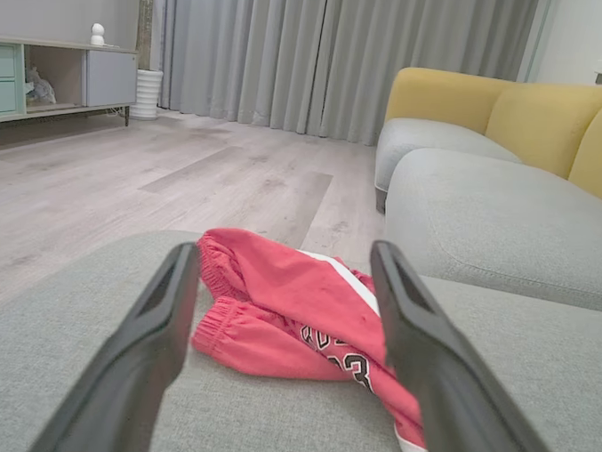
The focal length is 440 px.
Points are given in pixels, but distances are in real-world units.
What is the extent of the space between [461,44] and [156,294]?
12.538ft

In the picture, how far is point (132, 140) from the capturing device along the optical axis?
2530 millimetres

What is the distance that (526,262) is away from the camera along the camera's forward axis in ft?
2.185

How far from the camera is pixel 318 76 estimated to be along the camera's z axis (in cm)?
362.3

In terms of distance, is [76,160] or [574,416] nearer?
[574,416]

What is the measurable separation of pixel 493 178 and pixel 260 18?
302.1cm

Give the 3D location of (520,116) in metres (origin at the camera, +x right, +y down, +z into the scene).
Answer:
(1.075, -0.539, 2.153)

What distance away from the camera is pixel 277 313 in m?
0.321

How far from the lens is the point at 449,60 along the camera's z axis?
344.5cm

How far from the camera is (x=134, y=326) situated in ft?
0.252

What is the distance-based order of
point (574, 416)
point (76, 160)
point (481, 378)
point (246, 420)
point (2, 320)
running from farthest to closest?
point (76, 160)
point (2, 320)
point (574, 416)
point (246, 420)
point (481, 378)

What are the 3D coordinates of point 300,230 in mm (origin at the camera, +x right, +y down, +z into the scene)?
(-5, 15, 1594)

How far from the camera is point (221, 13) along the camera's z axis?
3.582 m

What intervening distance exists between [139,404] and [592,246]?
837mm

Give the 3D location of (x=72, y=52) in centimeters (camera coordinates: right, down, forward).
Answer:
(-126.2, -95.7, 230.9)

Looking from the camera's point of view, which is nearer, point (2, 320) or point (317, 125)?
point (2, 320)

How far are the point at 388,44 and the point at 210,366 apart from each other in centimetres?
362.2

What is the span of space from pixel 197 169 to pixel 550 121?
1586 millimetres

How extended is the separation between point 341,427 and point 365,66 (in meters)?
3.621

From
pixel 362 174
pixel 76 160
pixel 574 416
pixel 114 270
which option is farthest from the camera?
pixel 362 174

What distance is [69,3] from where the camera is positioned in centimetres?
254.5

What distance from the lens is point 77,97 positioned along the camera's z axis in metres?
2.378

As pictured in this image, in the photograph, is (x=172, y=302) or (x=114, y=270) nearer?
(x=172, y=302)
